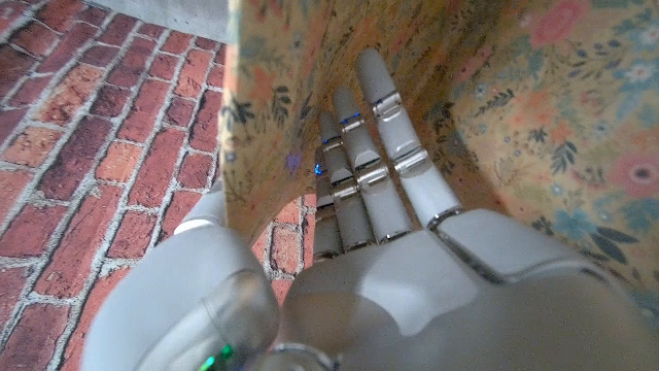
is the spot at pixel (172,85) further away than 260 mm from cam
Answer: Yes
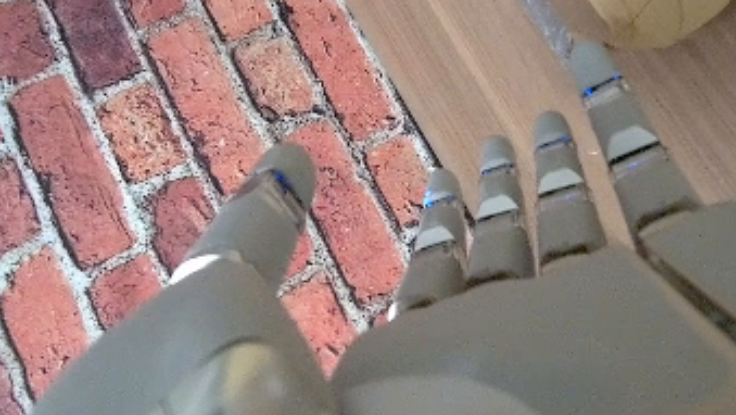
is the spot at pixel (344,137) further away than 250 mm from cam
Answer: Yes
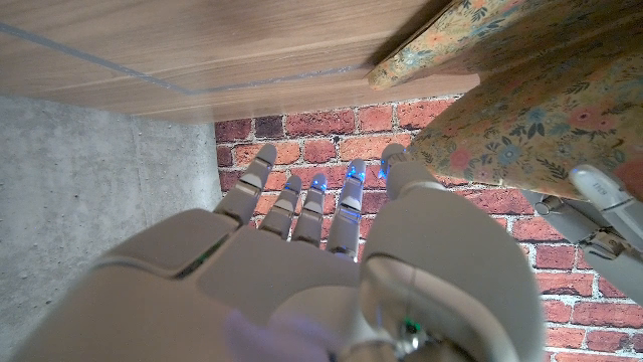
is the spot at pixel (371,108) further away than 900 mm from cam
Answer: No
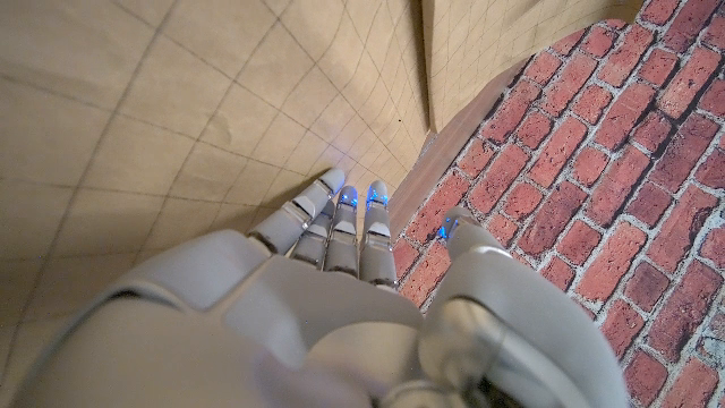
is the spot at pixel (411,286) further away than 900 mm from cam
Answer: No
